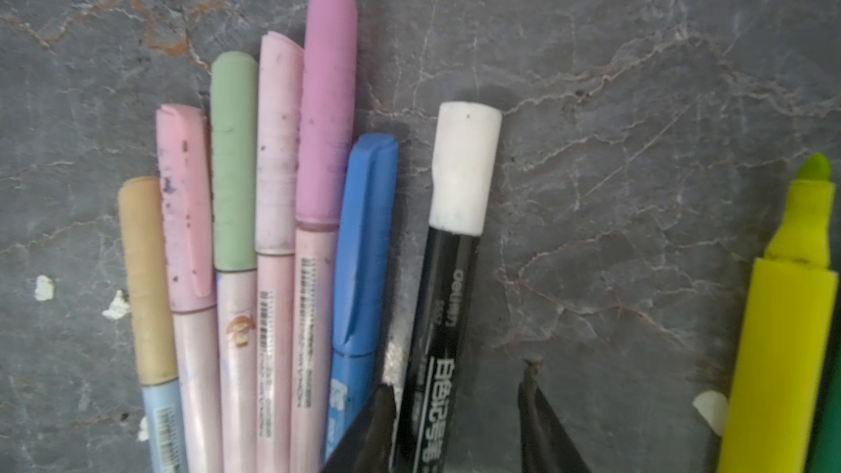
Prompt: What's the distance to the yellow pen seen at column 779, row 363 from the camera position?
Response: 8.2 cm

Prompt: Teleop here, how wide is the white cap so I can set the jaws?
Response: 1.6 cm

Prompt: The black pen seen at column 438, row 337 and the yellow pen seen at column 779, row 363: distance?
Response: 8.2 cm

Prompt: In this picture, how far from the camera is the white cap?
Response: 8.9 cm

